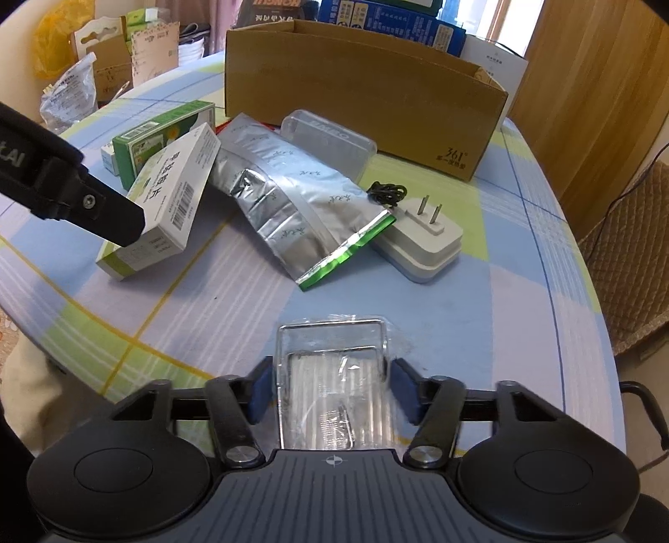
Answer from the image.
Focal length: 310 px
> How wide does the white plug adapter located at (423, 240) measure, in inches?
approximately 2.3 inches
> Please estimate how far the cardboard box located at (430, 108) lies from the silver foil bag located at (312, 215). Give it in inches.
approximately 8.0 inches
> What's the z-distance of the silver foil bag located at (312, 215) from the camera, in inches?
approximately 8.3 inches
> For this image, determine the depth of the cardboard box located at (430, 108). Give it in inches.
approximately 11.3 inches
